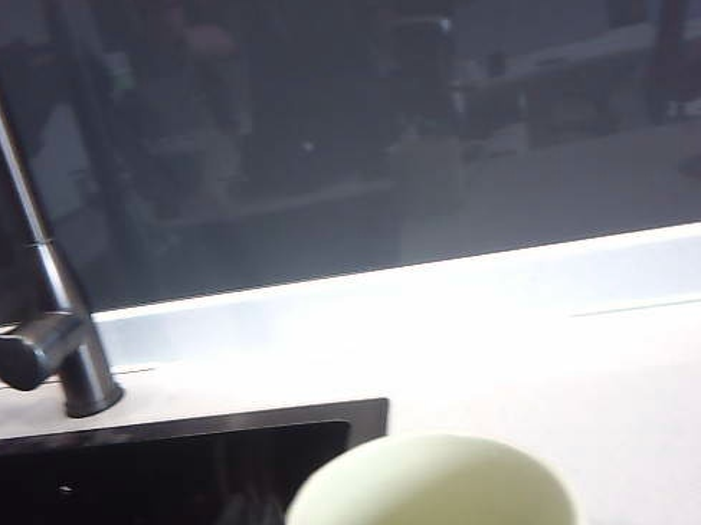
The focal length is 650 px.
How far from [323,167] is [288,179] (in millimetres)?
30

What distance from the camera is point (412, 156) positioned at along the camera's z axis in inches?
20.66

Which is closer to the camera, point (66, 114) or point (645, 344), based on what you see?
point (645, 344)

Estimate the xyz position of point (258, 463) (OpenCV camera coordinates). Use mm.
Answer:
(-61, 134, 431)

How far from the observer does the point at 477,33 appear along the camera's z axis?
1.615 feet

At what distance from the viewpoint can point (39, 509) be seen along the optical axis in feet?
1.514

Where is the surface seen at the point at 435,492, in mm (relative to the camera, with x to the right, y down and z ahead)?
(31, 83, 237)

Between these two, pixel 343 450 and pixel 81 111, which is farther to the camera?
pixel 81 111

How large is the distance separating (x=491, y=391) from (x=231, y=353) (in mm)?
238

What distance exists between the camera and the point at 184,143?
53.6 centimetres

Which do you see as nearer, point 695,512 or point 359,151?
point 695,512

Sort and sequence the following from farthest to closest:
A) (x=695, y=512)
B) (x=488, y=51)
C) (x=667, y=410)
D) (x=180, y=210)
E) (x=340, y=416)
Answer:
(x=180, y=210) > (x=488, y=51) > (x=340, y=416) > (x=667, y=410) > (x=695, y=512)

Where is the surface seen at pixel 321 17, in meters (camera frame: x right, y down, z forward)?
(-0.022, -0.185, 0.498)

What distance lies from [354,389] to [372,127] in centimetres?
20.5

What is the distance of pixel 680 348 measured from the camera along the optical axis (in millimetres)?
452

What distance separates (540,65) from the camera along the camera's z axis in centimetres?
49.5

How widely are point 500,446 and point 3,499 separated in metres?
0.403

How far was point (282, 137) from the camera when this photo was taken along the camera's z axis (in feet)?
1.735

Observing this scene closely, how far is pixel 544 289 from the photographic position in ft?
1.725

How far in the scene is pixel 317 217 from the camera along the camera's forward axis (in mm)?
547

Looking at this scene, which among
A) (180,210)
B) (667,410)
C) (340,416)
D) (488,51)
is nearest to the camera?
(667,410)

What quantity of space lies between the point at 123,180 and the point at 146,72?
0.092 m

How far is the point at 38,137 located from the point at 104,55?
3.68 inches
